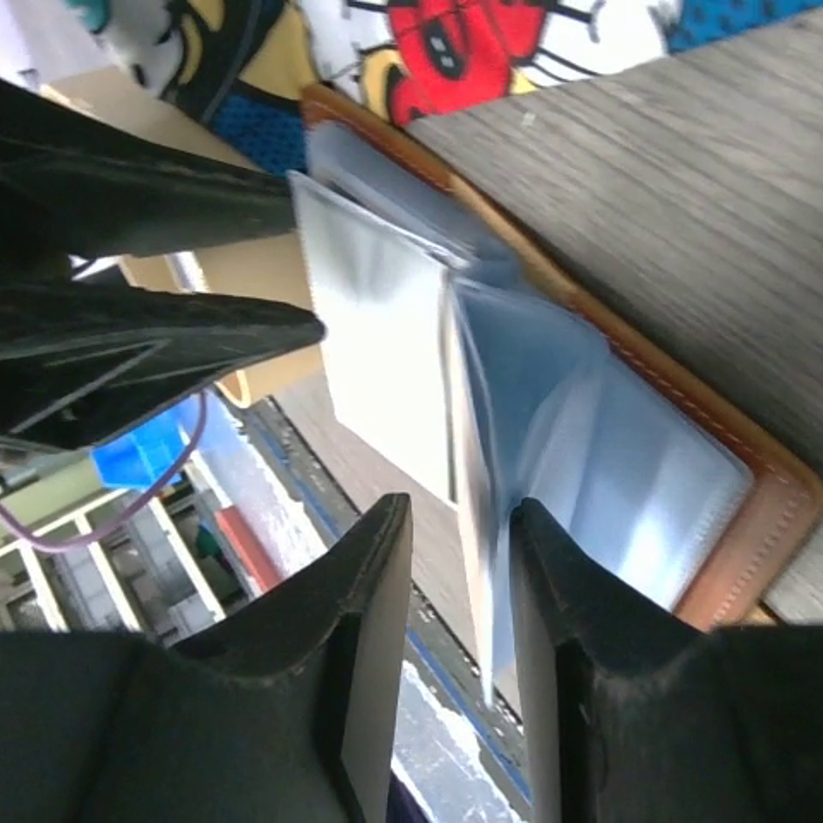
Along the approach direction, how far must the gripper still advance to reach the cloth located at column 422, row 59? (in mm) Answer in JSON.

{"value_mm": 64}

